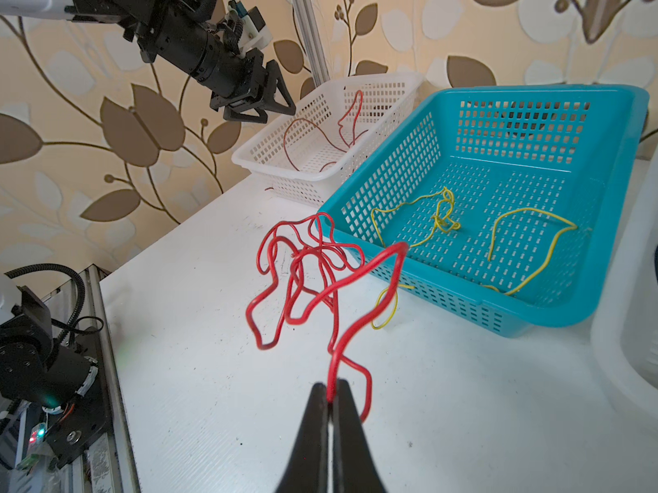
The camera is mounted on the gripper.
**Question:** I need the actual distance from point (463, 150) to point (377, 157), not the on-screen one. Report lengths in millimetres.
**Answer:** 197 millimetres

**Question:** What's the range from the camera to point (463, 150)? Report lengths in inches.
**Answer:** 19.0 inches

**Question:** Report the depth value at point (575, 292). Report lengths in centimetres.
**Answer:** 19.5 centimetres

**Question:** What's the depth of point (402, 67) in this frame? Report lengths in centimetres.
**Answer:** 60.6 centimetres

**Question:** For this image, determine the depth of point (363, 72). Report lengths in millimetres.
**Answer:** 692 millimetres

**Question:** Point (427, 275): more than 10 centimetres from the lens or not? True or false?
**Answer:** true

